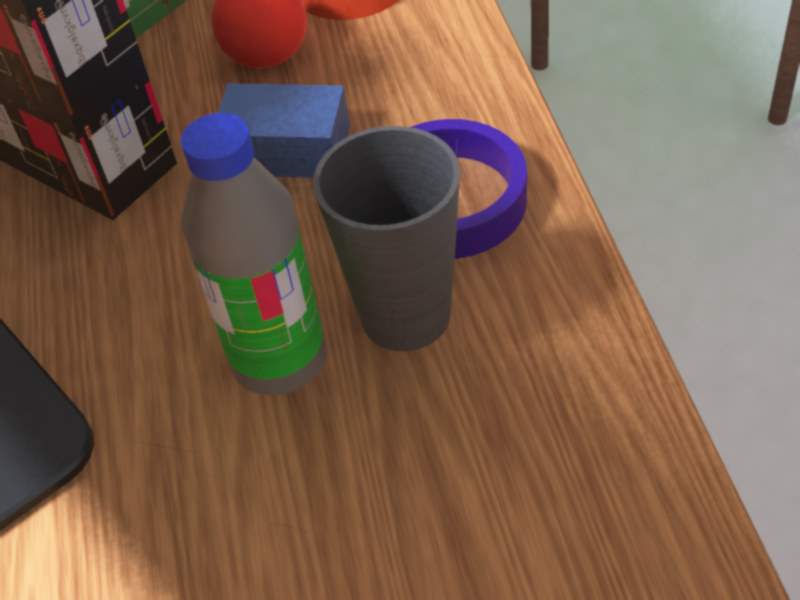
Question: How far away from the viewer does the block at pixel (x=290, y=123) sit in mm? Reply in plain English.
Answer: Seen from the camera, the block at pixel (x=290, y=123) lies at a depth of 692 millimeters.

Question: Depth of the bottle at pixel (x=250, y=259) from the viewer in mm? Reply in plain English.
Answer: The depth at the bottle at pixel (x=250, y=259) is 524 millimeters.

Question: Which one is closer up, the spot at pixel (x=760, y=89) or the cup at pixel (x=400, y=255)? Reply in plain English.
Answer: Of the spot at pixel (x=760, y=89) and the cup at pixel (x=400, y=255), the lower depth value goes to the cup at pixel (x=400, y=255).

